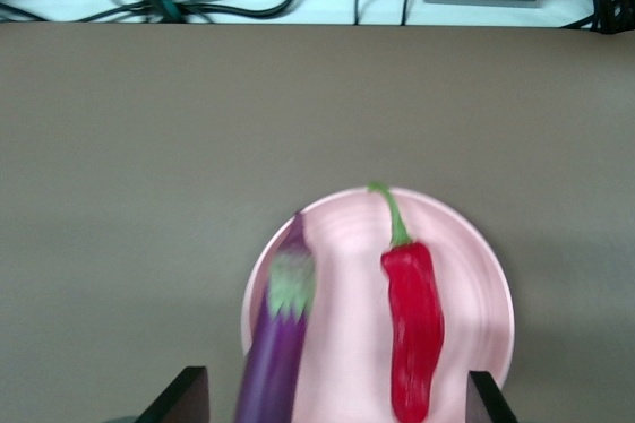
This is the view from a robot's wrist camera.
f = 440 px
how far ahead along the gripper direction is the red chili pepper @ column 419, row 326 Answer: 5.5 in
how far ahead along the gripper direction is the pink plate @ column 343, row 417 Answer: 6.5 in
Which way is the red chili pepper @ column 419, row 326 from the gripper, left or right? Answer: Right
